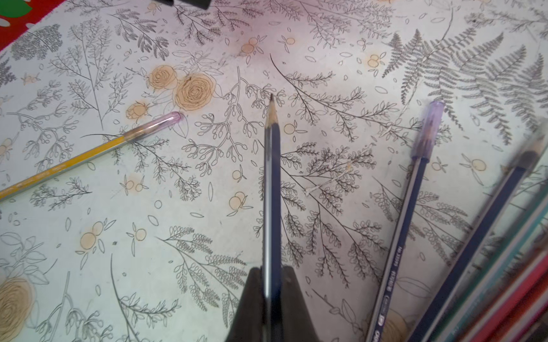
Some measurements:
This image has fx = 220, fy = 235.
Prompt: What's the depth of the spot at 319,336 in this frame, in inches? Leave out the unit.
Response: 5.2

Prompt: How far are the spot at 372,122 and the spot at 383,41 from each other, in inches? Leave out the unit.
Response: 3.2

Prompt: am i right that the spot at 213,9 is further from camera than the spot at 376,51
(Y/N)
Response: Y

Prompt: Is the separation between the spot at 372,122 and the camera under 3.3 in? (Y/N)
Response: N

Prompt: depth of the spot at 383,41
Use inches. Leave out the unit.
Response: 7.6

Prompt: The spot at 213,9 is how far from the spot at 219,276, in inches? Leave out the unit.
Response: 9.7

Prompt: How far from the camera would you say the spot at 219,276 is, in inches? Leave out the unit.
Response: 5.8

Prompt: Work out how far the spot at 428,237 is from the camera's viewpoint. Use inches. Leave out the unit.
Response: 5.6

